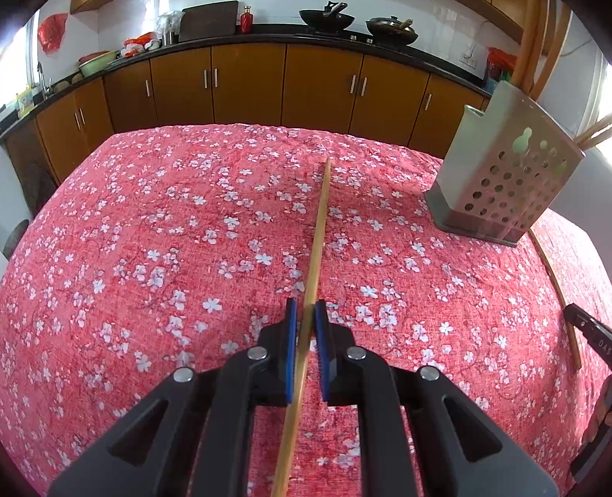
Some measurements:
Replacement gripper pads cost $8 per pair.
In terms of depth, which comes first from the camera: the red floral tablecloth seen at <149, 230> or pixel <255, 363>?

Pixel <255, 363> is closer.

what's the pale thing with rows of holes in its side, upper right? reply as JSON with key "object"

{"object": "utensil holder"}

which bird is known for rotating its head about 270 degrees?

The owl

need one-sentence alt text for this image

A black two-fingered gripper reaches over a thin wooden stick on a red floral tablecloth in a kitchen.

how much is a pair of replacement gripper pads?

A pair of replacement gripper pads costs $8.

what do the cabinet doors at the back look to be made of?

Brown wood

